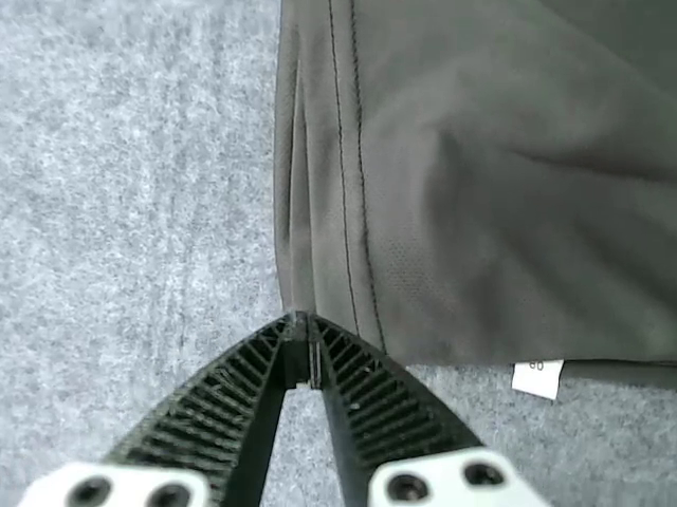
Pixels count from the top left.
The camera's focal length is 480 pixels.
<question>Which is nearer to the camera, would you say: pixel 621,491 or pixel 44,488?</question>
<answer>pixel 44,488</answer>
<question>distance from pixel 44,488 to pixel 621,491 in centimeters? Digits only.</question>
<answer>17</answer>
<question>Please tell me the depth of pixel 374,161 as seen from the camera. In centimeters, please. Digits only.</question>
<answer>15</answer>
<question>distance from camera to pixel 392,319 in centimeters? Digits only.</question>
<answer>15</answer>
<question>Depth reading at pixel 506,146 in centimeters? Digits only.</question>
<answer>15</answer>
<question>Distance from camera to pixel 572,145: does it exceed 40 cm?</question>
<answer>No.</answer>
<question>Tell me the distance between pixel 572,145 and pixel 374,161. In centimeters, please. Digits only.</question>
<answer>6</answer>
<question>From the camera, how far is pixel 463,251 in centimeters? Digits only.</question>
<answer>15</answer>
